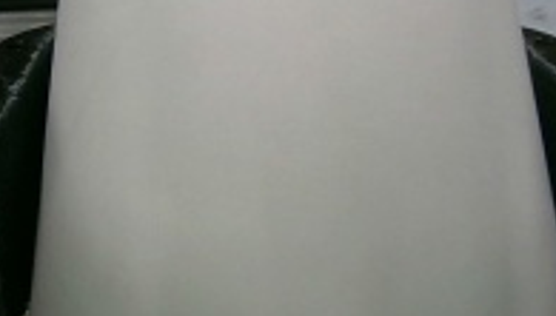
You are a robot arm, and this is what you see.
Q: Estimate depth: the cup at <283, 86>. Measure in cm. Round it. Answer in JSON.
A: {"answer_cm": 7}
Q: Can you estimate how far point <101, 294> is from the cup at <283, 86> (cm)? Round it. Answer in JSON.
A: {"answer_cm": 3}
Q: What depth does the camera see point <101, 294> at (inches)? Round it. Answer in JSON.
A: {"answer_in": 3}
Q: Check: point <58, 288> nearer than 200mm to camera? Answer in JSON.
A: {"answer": true}
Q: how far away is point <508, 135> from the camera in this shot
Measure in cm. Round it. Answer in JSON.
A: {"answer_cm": 8}
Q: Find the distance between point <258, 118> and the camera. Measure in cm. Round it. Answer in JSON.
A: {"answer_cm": 7}
